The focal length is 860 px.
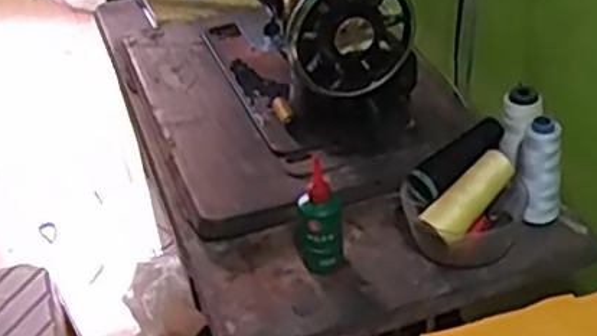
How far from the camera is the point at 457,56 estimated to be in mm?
1107

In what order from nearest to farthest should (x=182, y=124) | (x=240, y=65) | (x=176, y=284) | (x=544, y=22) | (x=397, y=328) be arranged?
(x=397, y=328), (x=544, y=22), (x=182, y=124), (x=240, y=65), (x=176, y=284)

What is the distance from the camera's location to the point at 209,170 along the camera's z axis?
3.374 ft

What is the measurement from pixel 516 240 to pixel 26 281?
86.5 cm

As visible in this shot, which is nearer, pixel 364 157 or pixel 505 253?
pixel 505 253

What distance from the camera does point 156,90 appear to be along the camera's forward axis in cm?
116.8

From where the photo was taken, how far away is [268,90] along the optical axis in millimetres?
1099

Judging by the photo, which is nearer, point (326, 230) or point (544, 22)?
point (326, 230)

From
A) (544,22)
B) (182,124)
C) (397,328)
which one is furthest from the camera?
(182,124)

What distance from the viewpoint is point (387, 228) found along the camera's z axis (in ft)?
2.99

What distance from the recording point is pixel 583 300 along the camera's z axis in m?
0.74

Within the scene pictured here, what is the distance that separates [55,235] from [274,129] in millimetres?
1423

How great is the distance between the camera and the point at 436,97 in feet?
3.69

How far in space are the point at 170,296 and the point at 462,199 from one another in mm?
1113

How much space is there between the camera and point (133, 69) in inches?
50.08

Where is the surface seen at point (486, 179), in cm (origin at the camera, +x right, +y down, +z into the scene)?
(18.8, 1.2, 84.6)

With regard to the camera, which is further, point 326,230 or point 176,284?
point 176,284

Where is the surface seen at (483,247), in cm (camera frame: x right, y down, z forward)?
(17.9, 7.6, 81.9)

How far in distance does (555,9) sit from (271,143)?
0.36m

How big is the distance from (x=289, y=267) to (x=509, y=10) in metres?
0.42

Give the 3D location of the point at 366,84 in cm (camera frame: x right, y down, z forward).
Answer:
(7.5, -9.2, 93.7)

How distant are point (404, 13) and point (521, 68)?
18.7 centimetres

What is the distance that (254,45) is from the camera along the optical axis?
125.1 centimetres
